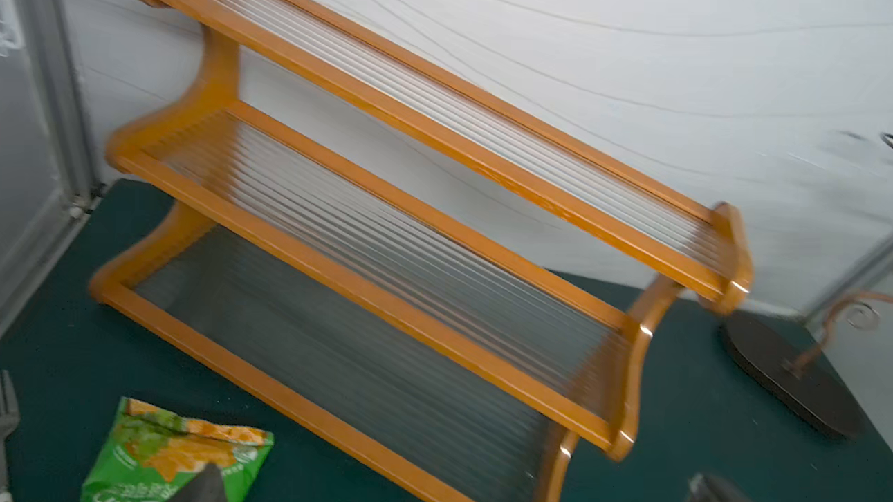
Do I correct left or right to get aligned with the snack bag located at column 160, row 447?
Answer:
Left
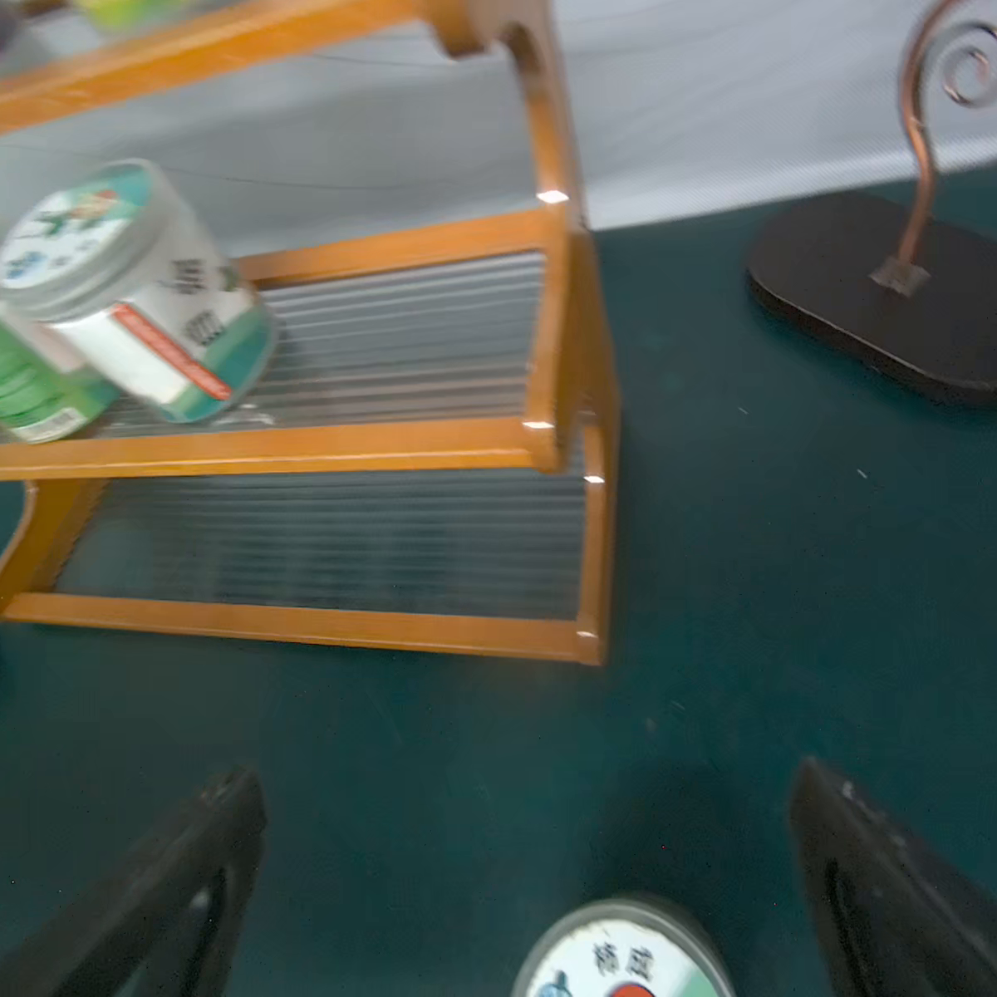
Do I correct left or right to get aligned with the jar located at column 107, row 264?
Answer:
Left
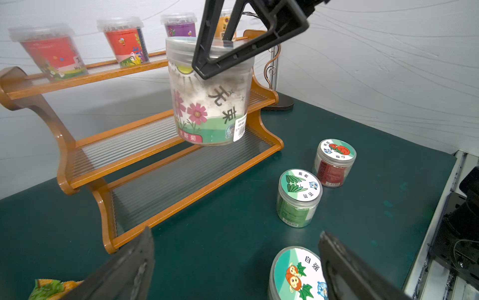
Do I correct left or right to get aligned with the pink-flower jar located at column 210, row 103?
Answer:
Left
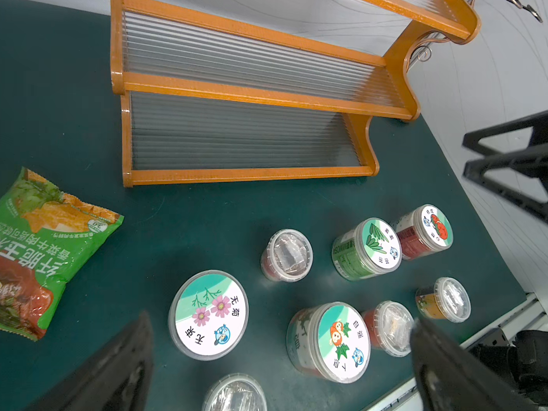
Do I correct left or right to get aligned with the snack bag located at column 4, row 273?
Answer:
Left
